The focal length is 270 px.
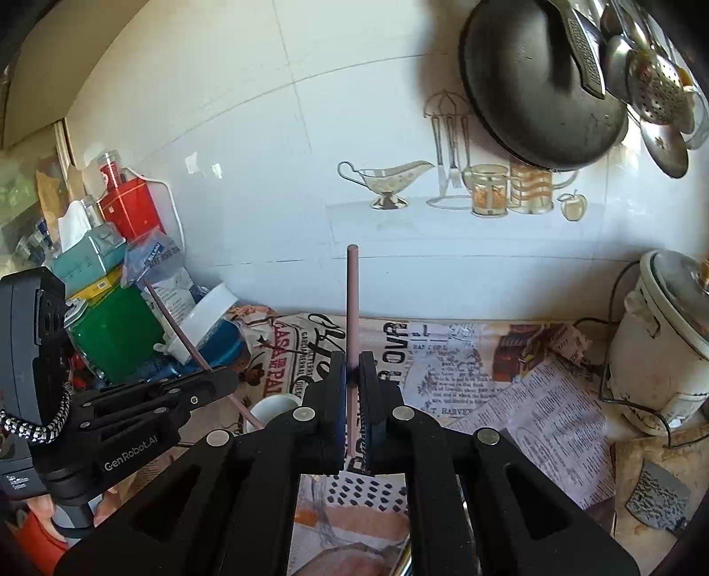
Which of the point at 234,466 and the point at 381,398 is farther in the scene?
the point at 381,398

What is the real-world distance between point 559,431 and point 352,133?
20.70 inches

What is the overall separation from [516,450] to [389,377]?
1.327 feet

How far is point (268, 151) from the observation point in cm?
37.3

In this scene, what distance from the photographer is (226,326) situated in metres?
0.52

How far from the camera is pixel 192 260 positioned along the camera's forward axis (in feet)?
1.88

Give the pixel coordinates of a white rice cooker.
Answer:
(660, 354)

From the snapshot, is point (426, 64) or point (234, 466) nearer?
point (234, 466)

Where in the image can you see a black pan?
[535, 84]

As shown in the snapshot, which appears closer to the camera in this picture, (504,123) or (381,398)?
(381,398)

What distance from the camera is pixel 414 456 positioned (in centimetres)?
6.0

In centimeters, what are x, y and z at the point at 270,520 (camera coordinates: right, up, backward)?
(-1.6, -4.8, -4.1)

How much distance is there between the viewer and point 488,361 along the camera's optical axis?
0.42 m

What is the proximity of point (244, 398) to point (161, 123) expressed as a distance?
57.1cm

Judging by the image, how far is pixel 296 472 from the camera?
6.3cm

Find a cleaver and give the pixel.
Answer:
(660,500)

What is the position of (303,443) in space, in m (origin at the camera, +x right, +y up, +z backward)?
(-0.013, -0.044, -0.070)

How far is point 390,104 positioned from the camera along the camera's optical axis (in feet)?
0.94

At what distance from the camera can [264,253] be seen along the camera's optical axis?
50.0cm

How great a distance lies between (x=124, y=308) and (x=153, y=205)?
24.7 centimetres
